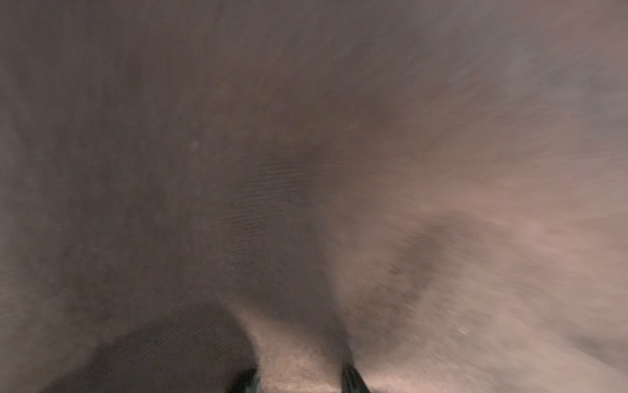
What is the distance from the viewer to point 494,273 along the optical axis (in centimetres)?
9.2

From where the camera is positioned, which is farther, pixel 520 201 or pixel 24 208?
pixel 520 201

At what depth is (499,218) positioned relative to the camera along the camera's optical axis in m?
0.09

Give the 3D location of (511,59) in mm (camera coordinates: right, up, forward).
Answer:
(53, 34, 80)

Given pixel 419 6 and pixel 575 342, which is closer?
pixel 419 6

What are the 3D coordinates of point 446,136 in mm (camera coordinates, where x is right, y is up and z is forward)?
(38, 16, 82)

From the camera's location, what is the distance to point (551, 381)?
109 mm

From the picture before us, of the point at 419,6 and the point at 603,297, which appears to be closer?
the point at 419,6

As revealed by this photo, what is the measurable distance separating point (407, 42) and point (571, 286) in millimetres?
98

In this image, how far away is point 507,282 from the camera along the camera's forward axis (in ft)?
0.31

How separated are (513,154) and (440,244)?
0.03m

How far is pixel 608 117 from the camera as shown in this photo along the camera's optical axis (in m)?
0.09

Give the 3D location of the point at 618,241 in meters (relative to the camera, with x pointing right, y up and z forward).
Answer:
(0.105, -0.015, 0.098)

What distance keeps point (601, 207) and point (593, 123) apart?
2.7 centimetres

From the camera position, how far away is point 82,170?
0.216 feet

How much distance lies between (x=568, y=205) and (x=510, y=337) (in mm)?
47

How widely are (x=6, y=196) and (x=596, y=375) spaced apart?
21.1 centimetres

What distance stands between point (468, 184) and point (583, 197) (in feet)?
0.13

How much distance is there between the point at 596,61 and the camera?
8.3cm

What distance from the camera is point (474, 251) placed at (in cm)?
9.0

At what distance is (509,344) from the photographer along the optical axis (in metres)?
0.10
